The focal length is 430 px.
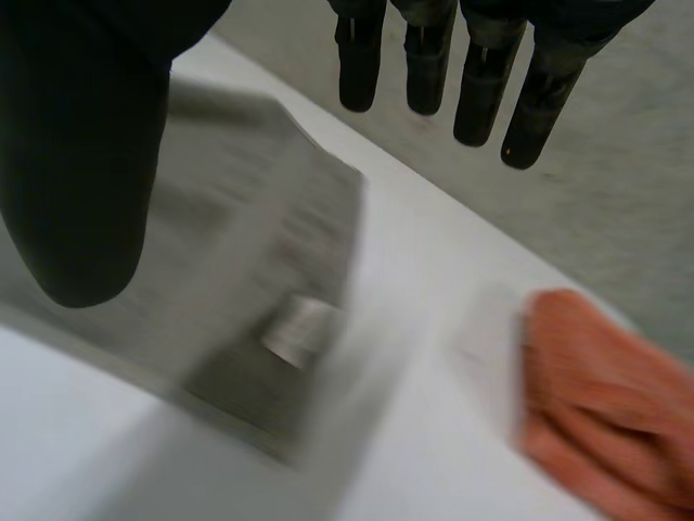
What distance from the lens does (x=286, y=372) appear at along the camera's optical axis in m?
0.246

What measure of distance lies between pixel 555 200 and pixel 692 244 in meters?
0.187

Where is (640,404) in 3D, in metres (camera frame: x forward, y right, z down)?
(0.251, 0.176, 0.087)

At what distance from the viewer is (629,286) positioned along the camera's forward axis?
63.8 centimetres

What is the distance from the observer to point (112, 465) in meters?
0.168

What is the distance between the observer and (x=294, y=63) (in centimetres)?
73.5

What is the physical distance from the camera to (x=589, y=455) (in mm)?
269

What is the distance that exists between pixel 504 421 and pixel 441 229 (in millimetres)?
288

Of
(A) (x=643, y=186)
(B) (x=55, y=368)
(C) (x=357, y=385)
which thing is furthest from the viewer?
(A) (x=643, y=186)

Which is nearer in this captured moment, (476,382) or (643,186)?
(476,382)

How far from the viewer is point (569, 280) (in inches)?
25.89

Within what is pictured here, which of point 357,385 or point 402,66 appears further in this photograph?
point 402,66

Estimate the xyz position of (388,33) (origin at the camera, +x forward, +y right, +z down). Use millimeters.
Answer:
(656, 70, -346)

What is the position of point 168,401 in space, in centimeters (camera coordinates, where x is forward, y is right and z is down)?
(19.9, -8.2, 6.8)

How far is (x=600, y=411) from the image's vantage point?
0.256m

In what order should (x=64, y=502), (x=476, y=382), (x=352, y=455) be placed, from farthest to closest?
(x=476, y=382) > (x=352, y=455) > (x=64, y=502)

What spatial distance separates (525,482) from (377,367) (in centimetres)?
11.6

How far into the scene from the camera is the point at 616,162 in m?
0.592

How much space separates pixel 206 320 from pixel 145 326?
0.033m

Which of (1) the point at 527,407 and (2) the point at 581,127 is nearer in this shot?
(1) the point at 527,407

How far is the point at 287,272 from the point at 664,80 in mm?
558

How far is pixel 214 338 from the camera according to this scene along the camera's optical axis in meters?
0.239

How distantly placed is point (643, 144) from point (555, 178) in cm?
11.4
